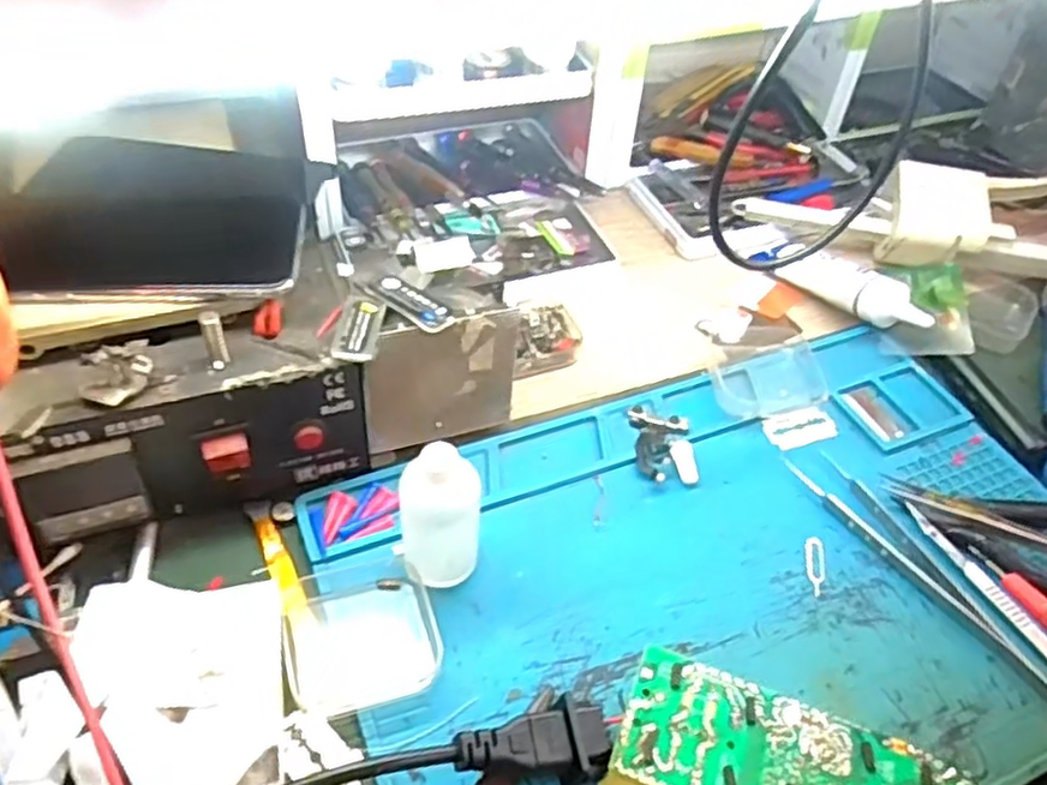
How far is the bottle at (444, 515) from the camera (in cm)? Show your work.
Edges: (439, 440), (439, 588)
Actual span ≈ 6.6 cm
Span in pixels = 588 - 440 = 148 px
Focal length ≈ 800 px
Distance from the camera = focal length · actual span / span in pixels = 800 · 6.6 / 148 = 35.7 cm
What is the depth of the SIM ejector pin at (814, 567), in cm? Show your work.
Edges: (812, 536), (817, 597)
Actual span ≈ 3.0 cm
Span in pixels = √((817 - 812)² + (597 - 536)²) = 61 px
Distance from the camera = focal length · actual span / span in pixels = 800 · 3.0 / 61 = 39.3 cm
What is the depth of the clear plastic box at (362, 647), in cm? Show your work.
Edges: (284, 659), (437, 621)
Actual span ≈ 7.0 cm
Span in pixels = √((437 - 284)² + (659 - 621)²) = 158 px
Distance from the camera = focal length · actual span / span in pixels = 800 · 7.0 / 158 = 35.4 cm
